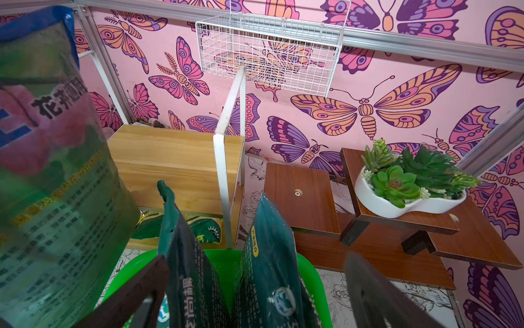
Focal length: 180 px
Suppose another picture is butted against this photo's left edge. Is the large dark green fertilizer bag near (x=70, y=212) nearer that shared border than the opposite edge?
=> yes
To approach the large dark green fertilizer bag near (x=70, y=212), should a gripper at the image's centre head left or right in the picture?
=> left
